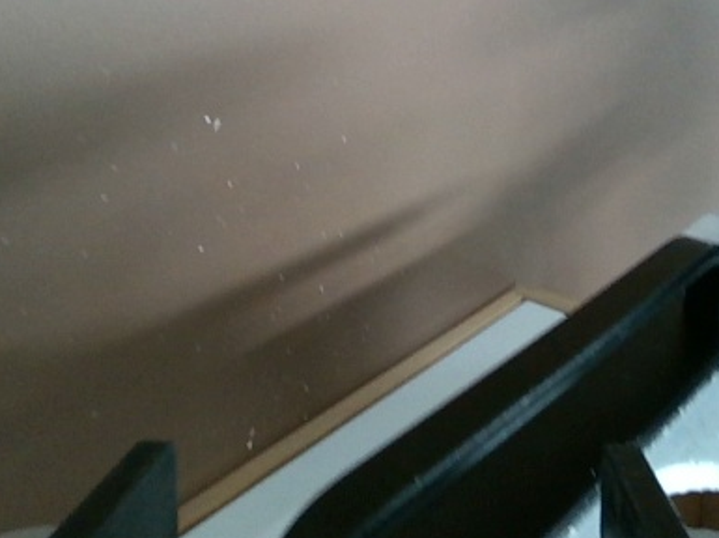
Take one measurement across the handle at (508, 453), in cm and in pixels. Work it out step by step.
Physical size ≈ 4.3 cm
Edge pixels: (463, 393), (563, 527)
Size in the image = sqrt((563 - 463)^2 + (527 - 393)^2) = 167 px
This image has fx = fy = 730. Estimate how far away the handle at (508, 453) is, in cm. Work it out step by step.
Distance = focal length * physical size / size in the image = 730 * 4.3 / 167 = 18.8 cm
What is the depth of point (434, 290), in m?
0.378
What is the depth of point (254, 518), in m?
0.290
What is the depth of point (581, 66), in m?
0.435
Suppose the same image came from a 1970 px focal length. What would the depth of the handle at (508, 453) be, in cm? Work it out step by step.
Distance = focal length * physical size / size in the image = 1970 * 4.3 / 167 = 50.7 cm
